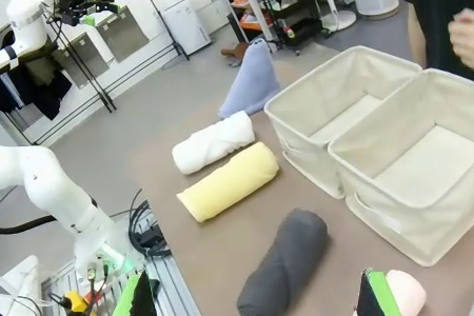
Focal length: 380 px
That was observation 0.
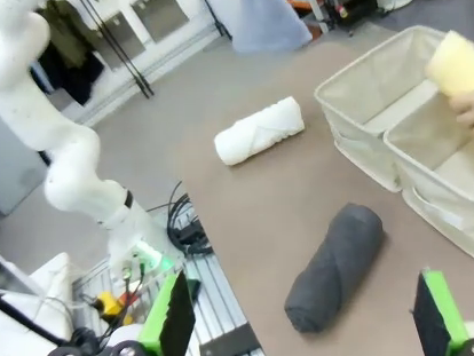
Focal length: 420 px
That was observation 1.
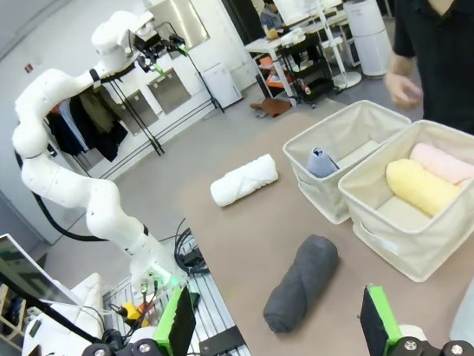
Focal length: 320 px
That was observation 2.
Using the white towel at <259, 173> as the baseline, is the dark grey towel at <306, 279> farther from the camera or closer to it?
Closer.
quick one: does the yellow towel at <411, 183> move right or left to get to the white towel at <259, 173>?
Left.
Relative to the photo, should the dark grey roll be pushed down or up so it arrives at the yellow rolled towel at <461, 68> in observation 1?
Up.
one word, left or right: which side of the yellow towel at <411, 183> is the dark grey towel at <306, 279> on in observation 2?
Left.
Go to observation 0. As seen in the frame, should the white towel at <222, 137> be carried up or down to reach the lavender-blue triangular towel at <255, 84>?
Up.
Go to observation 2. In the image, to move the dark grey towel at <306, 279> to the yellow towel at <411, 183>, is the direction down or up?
Up.
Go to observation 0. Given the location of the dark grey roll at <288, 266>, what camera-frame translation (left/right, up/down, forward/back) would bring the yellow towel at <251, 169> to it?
5.5 centimeters to the right, 15.4 centimeters down and 21.7 centimeters back.
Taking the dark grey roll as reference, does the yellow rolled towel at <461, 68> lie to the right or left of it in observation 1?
Right.
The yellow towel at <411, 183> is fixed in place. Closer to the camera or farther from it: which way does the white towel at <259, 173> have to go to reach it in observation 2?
Closer.
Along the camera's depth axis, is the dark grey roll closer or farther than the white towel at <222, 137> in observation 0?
Closer.
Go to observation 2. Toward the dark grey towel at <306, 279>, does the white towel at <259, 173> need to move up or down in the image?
Down.
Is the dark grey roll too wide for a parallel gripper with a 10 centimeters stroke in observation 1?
No.
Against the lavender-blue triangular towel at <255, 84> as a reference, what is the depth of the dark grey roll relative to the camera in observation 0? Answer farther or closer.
Closer.
